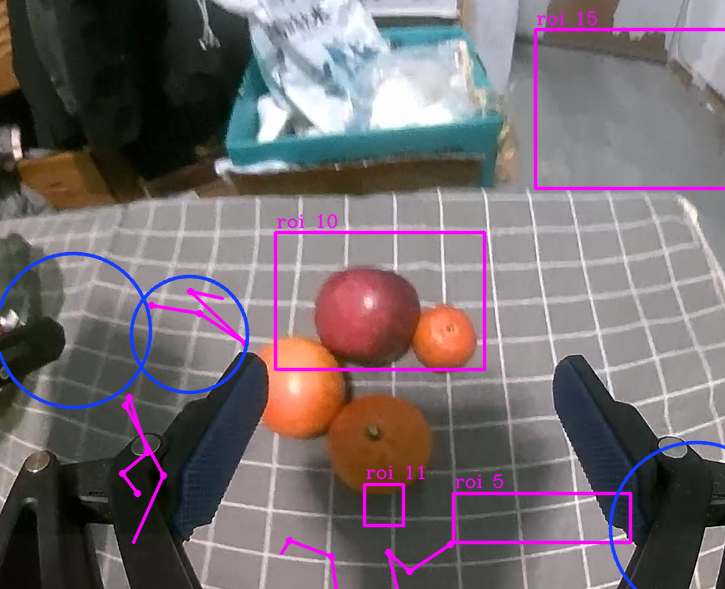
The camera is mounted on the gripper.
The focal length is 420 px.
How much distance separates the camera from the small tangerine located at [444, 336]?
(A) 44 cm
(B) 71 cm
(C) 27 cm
(C) 27 cm
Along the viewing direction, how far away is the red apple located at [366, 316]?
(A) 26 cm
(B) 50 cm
(A) 26 cm
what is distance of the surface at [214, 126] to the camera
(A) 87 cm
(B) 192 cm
(A) 87 cm
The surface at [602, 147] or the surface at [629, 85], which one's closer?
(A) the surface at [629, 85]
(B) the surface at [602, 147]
(B) the surface at [602, 147]
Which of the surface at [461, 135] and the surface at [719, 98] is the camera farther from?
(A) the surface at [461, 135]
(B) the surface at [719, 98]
(B) the surface at [719, 98]
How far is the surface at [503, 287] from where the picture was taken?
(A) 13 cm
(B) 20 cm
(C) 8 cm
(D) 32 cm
(D) 32 cm
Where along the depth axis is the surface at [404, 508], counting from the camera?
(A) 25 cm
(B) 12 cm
(A) 25 cm
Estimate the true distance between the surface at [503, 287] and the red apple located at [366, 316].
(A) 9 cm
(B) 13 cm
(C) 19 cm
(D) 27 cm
(B) 13 cm
